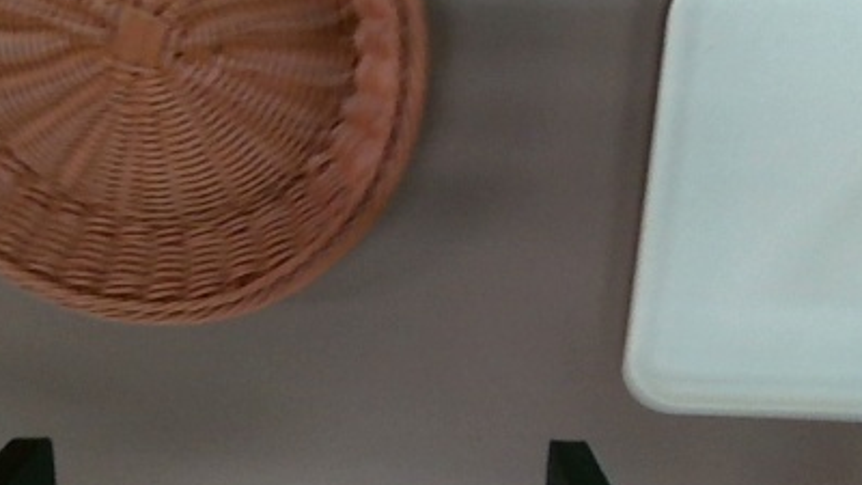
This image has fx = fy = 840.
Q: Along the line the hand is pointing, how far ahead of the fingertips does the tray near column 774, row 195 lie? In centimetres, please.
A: 28.9 cm
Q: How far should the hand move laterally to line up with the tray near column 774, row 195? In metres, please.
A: 0.232 m to the right
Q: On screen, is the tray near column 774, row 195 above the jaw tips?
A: yes
